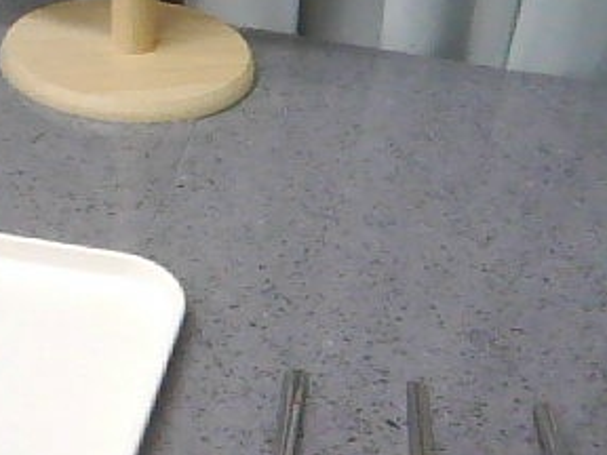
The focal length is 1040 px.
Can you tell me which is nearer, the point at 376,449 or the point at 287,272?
the point at 376,449

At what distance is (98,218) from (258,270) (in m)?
0.082

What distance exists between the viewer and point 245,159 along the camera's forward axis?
558 mm

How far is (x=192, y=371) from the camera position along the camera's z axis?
1.371 feet

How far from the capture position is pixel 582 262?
51.2 centimetres

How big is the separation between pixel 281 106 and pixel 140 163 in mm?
107

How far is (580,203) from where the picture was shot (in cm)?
56.0

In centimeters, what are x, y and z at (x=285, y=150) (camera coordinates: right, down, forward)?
(-1.0, -4.2, 57.1)

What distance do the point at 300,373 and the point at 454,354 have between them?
70 mm

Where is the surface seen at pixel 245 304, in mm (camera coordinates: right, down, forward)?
(-26, 34, 457)

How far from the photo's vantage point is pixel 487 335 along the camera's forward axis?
0.456 m

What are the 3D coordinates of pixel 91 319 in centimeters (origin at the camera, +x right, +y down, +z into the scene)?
(-8.8, 3.8, 43.3)

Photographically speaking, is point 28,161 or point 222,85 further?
point 222,85

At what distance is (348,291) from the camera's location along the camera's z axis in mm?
472

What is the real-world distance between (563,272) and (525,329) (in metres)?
0.054

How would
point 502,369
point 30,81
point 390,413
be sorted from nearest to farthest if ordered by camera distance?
point 390,413
point 502,369
point 30,81

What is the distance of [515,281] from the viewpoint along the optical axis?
49.2cm

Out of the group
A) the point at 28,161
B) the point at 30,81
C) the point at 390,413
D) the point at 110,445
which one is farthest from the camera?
the point at 30,81

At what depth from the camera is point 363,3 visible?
70.2cm

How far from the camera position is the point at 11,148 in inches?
21.18

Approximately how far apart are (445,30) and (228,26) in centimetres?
14.7

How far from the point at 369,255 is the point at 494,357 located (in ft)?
0.277

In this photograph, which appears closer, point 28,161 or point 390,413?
point 390,413
